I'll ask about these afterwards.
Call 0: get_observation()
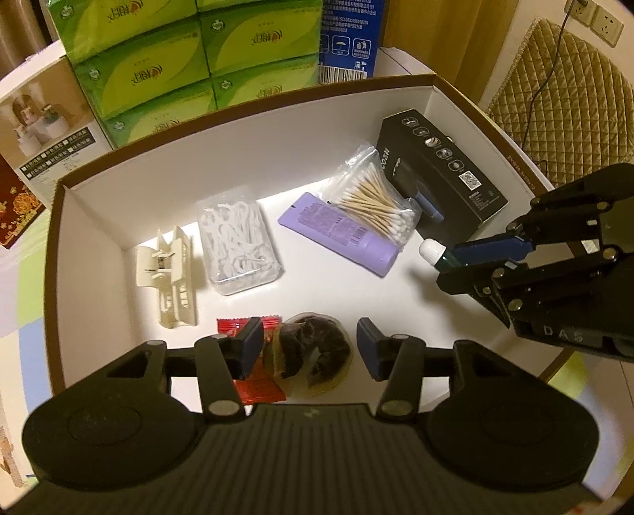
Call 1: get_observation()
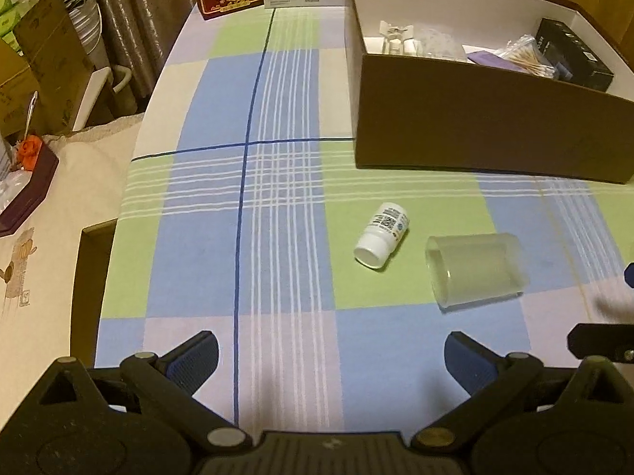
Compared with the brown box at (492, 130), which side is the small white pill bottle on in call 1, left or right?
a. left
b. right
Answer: a
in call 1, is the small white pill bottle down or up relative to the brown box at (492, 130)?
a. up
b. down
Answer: b
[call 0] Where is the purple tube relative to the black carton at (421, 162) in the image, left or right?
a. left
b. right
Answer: a
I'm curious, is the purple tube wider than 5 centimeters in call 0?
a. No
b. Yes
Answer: a
